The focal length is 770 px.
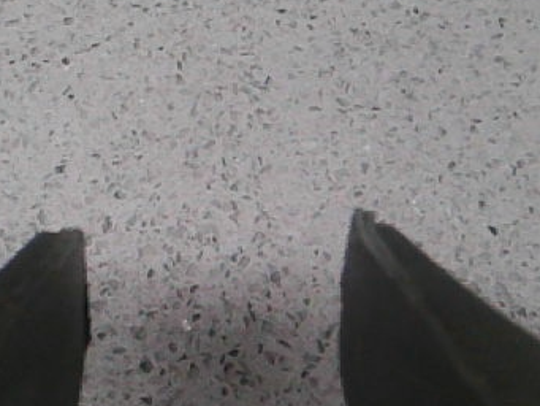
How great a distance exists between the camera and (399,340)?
9.8cm

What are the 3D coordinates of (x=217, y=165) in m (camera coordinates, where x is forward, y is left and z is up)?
(0.205, 0.014, 0.010)

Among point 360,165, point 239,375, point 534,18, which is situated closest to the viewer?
point 239,375

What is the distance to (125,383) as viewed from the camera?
0.600ft

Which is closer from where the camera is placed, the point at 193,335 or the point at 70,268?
the point at 70,268

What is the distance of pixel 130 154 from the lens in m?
0.203

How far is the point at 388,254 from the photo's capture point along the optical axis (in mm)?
107

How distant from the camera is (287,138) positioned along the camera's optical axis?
0.211 meters

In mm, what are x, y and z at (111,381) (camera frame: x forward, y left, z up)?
(183, 36, -40)

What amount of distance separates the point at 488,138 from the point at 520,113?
13 mm

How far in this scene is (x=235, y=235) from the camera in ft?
0.653

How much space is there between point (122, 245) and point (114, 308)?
0.016 meters

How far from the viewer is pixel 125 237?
7.68 inches

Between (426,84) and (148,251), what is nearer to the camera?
(148,251)

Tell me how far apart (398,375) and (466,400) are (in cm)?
1.9

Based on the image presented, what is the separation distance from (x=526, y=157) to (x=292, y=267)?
0.073 m

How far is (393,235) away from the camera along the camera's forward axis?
4.48 inches

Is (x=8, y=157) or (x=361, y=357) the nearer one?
(x=361, y=357)

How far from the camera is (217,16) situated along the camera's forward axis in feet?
0.730

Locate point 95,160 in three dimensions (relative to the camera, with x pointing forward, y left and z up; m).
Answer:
(0.201, 0.046, 0.011)

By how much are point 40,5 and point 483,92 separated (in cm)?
13.0

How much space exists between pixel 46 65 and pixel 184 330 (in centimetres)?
8.2

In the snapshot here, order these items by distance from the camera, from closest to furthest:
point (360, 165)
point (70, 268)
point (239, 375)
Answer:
point (70, 268)
point (239, 375)
point (360, 165)
